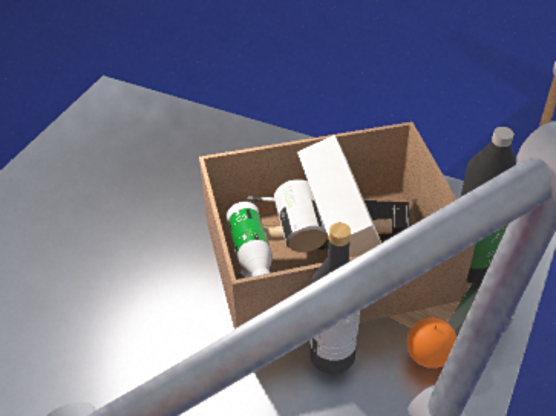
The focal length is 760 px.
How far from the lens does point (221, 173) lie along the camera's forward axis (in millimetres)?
1384

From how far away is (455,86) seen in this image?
2815 millimetres

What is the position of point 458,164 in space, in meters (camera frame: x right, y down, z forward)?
(0.600, -0.145, 2.508)

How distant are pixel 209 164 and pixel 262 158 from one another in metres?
0.097

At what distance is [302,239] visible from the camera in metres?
1.290

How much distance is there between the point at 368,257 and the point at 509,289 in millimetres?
200

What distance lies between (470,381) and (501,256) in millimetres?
205

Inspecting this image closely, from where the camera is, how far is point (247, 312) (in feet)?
3.947

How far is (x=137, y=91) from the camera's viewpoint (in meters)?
1.780

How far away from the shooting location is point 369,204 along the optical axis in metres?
1.397

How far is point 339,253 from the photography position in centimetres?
105.3

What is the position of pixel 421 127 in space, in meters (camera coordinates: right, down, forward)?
(0.503, -0.280, 2.647)

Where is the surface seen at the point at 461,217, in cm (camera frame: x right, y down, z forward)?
(18.0, 1.0, 73.9)

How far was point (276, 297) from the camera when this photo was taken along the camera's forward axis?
119.4 centimetres

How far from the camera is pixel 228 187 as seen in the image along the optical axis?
1.412 meters
